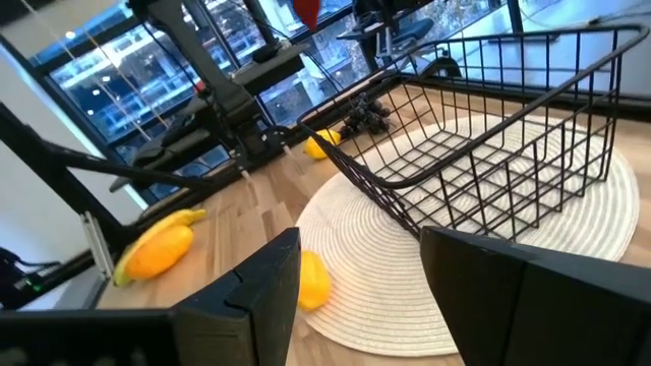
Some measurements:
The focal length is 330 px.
> camera-to-pixel <23, 92> minus camera-to-pixel <56, 290> (cm)? Reply in plain English.
The front-to-back separation from pixel <56, 290> back to pixel <23, 92> is 185 centimetres.
> I'd like the distance from the camera to pixel <183, 102>. (in cm) Reply in plain English.
From the lens, pixel <183, 102> is about 305 centimetres away.
> distance from pixel <23, 92> to the basket at pixel <489, 153> (cm)? Reply in plain English.
The distance of pixel <23, 92> from the basket at pixel <489, 153> is about 345 centimetres.
